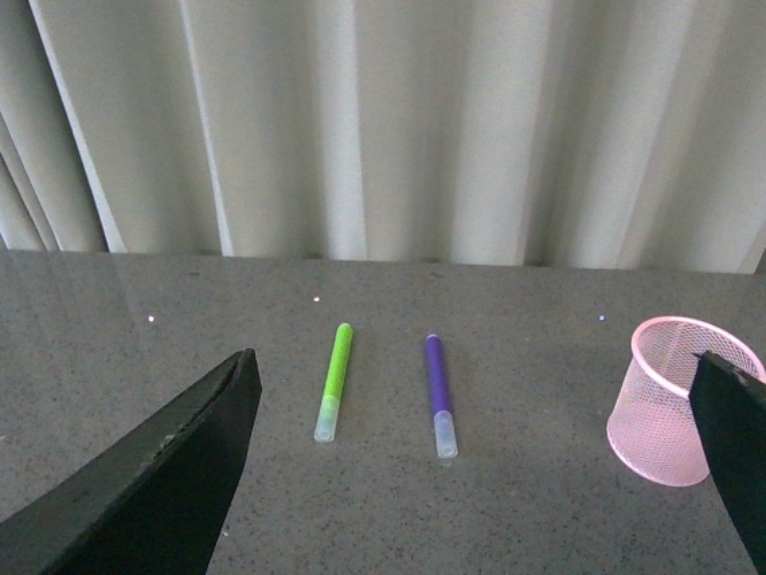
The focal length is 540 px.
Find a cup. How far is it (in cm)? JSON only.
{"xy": [673, 399], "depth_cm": 35.7}
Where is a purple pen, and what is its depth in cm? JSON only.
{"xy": [440, 391], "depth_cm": 46.3}
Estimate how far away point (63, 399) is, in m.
0.45
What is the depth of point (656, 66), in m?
0.52
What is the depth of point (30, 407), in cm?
43.7
